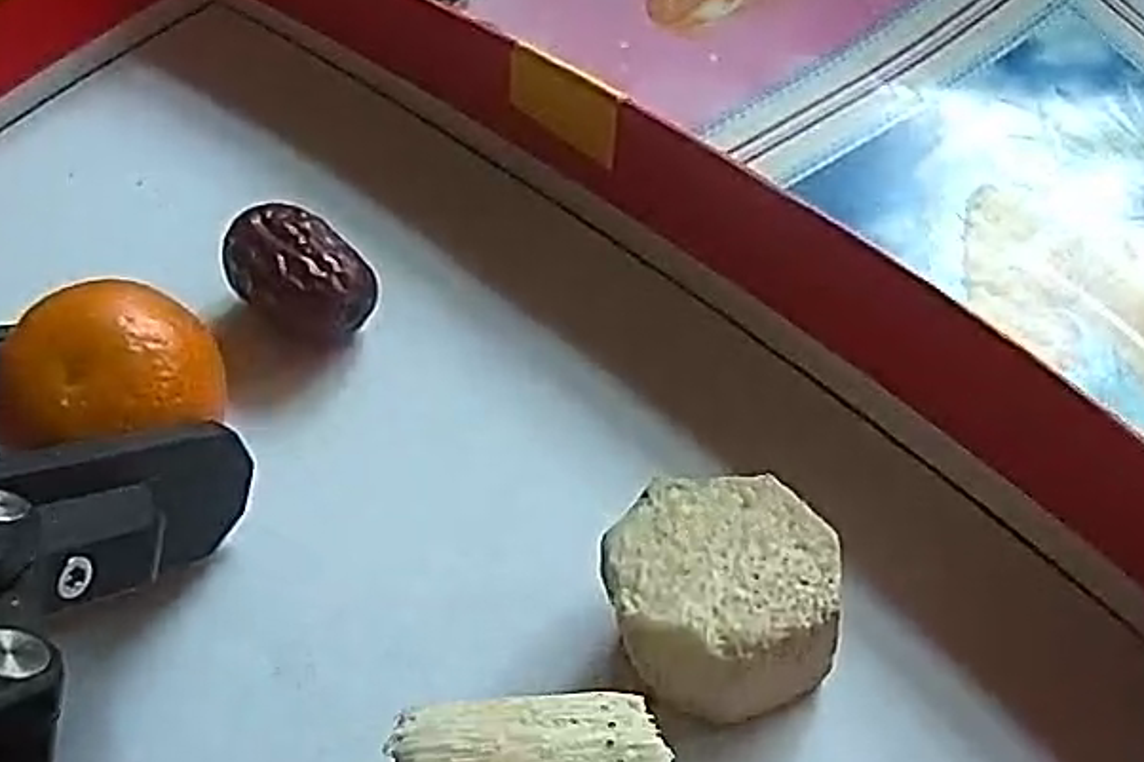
Judging by the image, how wide do you think the wrinkled red date @ 299,274 is?
1.7 cm.
Depth reading at the wrinkled red date @ 299,274?
17.0 cm.
